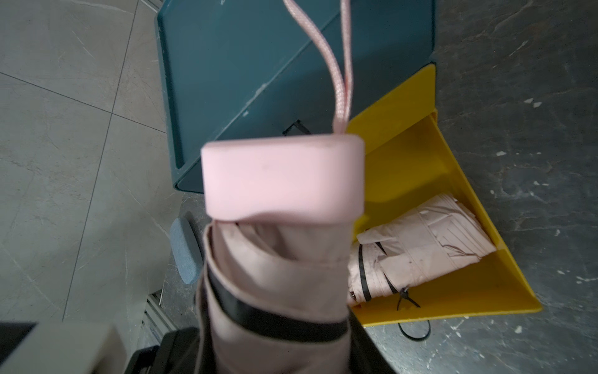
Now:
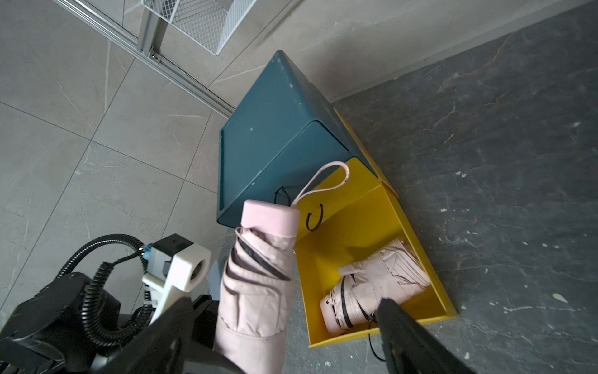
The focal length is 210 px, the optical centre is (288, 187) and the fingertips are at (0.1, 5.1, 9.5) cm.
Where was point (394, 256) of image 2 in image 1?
[446, 220]
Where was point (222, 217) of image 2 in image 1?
[184, 179]
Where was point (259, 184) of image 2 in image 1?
[258, 115]
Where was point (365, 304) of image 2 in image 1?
[395, 279]
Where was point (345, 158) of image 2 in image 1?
[417, 65]
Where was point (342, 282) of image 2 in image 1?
[359, 250]
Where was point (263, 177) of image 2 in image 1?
[266, 99]
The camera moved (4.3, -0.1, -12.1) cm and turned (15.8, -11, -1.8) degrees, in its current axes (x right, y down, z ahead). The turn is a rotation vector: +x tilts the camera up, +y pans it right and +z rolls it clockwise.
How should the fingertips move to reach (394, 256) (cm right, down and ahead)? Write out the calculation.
Same point in image 1: (446, 220)
Lens distortion: small
Without the rotation = (446, 220) rotated by (-15.8, 11, 1.8) degrees = (541, 306)
Disparity in x = 541 - 394 = 147 px
Pixels from centre = 541 - 288 = 253 px
Depth = (focal length × move right - pixels from centre × move ahead) / disparity = (210 × 4.3 - 253 × (-12.1)) / 147 = (903 - (-3061.3)) / 147 = 3964.3 / 147 = 27.0 cm
Right of the camera ≈ 13.8 cm
Down from the camera ≈ 8.2 cm
Offset = (right, down, depth) - fingertips = (13.8, 8.2, 27.0) - (0.1, 5.1, 9.5) = (13.7, 3.1, 17.5) cm
Between the fingers? no
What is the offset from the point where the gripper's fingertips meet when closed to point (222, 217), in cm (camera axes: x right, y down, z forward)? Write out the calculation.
Same point in image 1: (184, 179)
Lens distortion: small, but non-square pixels can throw off triangulation
Depth by eye ≈ 28.3 cm
Right of the camera ≈ -8.8 cm
Down from the camera ≈ 3.8 cm
Offset = (right, down, depth) - fingertips = (-8.8, 3.8, 28.3) - (0.1, 5.1, 9.5) = (-8.9, -1.3, 18.8) cm
Between the fingers? no
